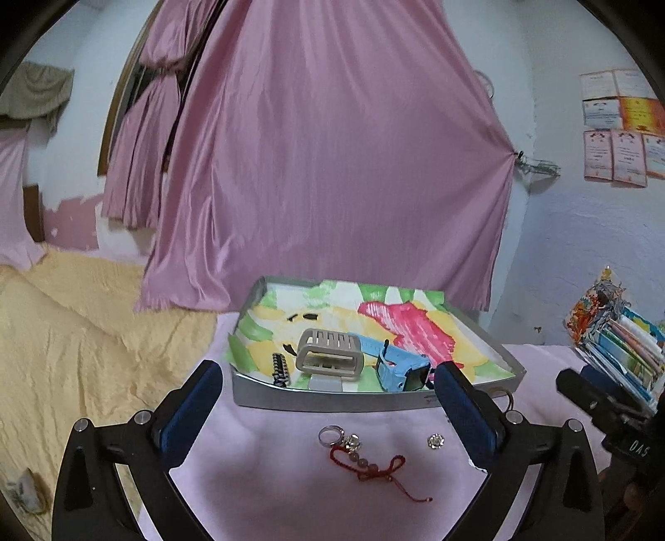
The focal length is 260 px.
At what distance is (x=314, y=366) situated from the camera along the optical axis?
23.3 centimetres

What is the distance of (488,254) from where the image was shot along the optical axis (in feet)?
3.692

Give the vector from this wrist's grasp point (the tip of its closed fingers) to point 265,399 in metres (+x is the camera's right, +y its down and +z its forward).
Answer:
(-0.051, 0.054, 0.061)

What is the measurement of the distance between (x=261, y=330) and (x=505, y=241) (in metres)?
1.446

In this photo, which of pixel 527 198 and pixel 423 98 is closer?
pixel 423 98

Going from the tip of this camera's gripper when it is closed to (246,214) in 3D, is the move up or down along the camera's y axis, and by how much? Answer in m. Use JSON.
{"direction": "up", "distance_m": 0.319}

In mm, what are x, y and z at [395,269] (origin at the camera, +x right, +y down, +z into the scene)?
(292, -91, 1083)

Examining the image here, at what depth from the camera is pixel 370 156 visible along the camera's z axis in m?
0.938

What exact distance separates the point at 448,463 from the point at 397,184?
1.026m

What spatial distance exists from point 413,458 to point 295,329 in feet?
0.701

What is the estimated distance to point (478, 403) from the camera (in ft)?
0.230

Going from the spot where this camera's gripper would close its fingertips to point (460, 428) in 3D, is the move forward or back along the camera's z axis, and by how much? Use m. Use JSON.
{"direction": "back", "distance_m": 0.056}

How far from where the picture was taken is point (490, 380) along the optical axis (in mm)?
272

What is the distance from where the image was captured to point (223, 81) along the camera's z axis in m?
0.723

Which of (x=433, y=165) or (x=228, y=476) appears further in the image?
(x=433, y=165)

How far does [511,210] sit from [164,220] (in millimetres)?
1711

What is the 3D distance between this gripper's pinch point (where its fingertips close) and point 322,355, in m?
0.110

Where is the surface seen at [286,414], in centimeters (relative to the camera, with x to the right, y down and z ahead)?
(-3.6, 10.6, 19.9)

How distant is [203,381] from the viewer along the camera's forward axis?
0.085 meters

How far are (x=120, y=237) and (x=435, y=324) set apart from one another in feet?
5.240

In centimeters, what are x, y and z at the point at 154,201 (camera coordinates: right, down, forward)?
(-90.2, -45.7, 104.3)

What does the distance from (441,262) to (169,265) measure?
1133 mm

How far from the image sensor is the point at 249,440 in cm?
16.5

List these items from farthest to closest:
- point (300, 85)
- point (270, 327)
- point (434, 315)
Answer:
1. point (300, 85)
2. point (434, 315)
3. point (270, 327)

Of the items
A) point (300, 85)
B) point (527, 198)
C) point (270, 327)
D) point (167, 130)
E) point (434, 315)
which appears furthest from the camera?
point (527, 198)

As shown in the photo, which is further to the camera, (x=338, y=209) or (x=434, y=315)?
(x=338, y=209)

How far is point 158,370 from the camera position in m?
0.493
